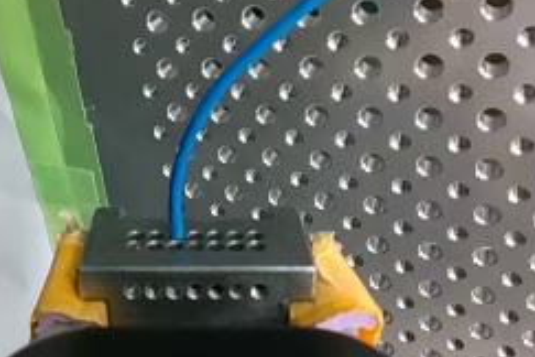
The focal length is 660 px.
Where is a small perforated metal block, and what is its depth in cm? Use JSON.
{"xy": [221, 278], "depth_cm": 10.7}
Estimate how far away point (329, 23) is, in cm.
23.3
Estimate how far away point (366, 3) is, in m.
0.227
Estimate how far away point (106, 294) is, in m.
0.110
